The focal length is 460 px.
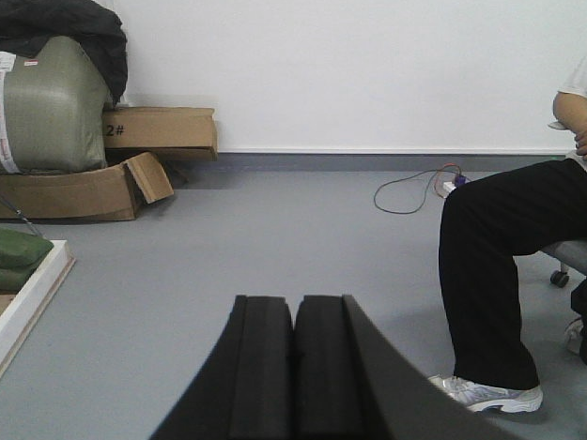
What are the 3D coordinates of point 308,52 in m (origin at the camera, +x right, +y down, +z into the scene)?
(0.071, -0.799, 2.189)

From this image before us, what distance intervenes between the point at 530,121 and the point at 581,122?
52.05 inches

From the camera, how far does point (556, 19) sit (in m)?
2.14

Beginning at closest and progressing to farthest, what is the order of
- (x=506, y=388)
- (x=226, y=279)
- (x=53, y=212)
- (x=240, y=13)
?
1. (x=506, y=388)
2. (x=226, y=279)
3. (x=53, y=212)
4. (x=240, y=13)

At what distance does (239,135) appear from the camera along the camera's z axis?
7.884ft

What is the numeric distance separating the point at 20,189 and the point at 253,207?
93.9cm

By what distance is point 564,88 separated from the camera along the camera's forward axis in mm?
1323

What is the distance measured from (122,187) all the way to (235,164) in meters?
0.70

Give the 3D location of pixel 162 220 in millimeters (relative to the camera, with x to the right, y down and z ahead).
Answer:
(-569, 0, 2014)

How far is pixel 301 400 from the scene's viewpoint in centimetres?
8.7

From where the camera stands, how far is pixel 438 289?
1628 mm

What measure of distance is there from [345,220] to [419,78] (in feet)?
2.71

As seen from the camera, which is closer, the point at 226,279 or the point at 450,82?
the point at 226,279

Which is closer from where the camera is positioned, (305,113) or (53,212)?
(53,212)

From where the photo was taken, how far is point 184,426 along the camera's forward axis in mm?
82

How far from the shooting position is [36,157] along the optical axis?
1.77 metres

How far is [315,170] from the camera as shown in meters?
2.50

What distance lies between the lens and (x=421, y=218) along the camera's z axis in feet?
6.82

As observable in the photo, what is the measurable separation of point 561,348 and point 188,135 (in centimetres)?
162.9

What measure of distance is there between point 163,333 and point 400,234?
103.7 cm

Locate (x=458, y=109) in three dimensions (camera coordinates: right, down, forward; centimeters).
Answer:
(83.7, -56.3, 235.3)

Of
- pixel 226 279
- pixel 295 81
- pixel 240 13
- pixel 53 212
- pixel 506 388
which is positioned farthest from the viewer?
pixel 295 81

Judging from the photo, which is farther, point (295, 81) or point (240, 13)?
point (295, 81)
